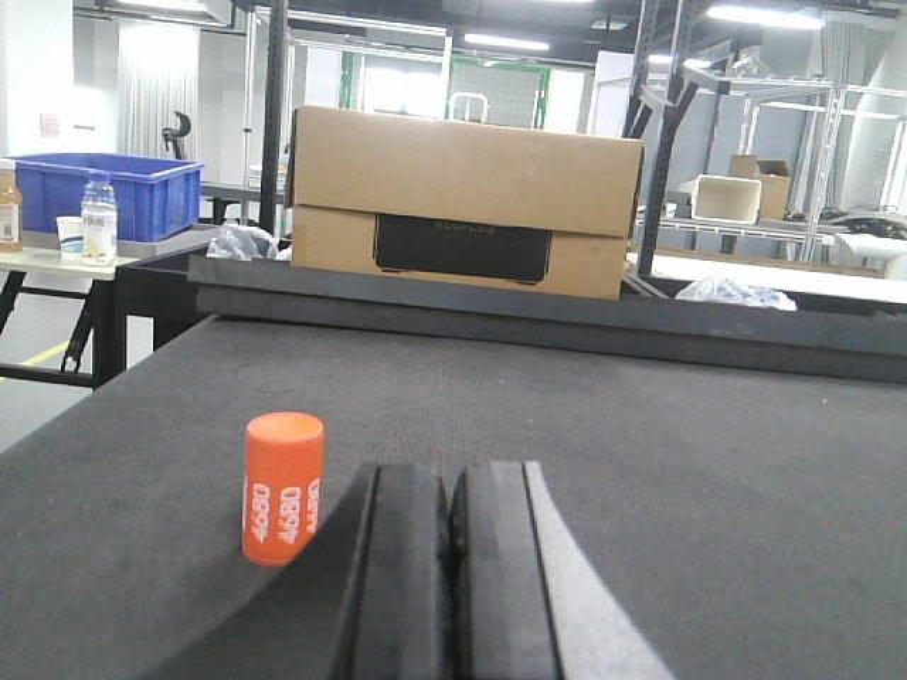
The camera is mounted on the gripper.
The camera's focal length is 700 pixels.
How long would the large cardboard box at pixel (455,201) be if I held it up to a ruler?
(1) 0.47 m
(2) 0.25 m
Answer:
1
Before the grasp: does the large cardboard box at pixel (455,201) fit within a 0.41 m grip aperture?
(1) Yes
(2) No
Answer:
1
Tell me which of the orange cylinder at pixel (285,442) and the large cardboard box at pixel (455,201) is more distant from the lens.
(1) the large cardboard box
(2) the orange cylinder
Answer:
1
